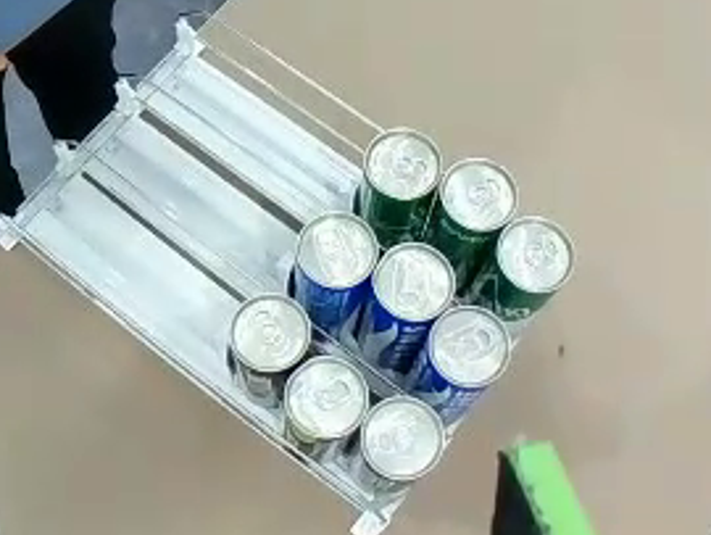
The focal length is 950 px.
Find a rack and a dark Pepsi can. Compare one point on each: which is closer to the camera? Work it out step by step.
Rack: at (175, 217), depth: about 74.7 cm
Dark Pepsi can: at (338, 246), depth: about 59.1 cm
Compare the depths: 59.1 < 74.7
Closer: dark Pepsi can
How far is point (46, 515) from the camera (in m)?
0.657
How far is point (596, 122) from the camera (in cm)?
77.8
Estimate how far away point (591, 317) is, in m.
0.707
